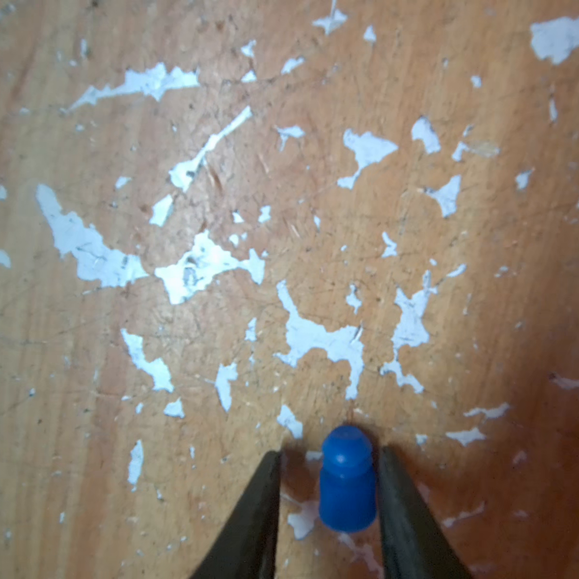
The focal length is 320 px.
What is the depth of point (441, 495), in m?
0.097
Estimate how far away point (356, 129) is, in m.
0.086
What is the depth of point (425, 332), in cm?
9.1
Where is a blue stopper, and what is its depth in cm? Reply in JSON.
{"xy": [348, 473], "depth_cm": 8.6}
